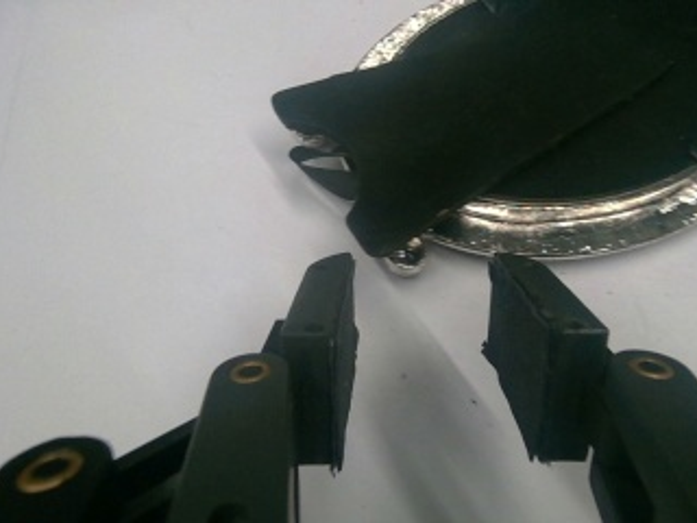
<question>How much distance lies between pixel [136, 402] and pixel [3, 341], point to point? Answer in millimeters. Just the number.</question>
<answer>42</answer>
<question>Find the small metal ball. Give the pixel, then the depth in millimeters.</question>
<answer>[406, 260], 115 mm</answer>
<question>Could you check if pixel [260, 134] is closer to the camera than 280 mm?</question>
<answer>yes</answer>
